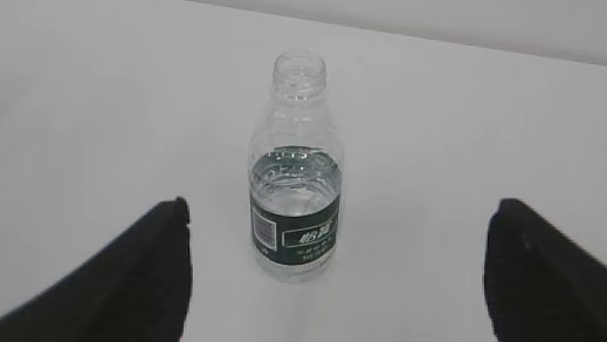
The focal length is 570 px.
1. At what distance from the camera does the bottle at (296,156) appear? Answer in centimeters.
33.6 centimeters.
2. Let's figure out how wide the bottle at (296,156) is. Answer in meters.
0.058 meters.
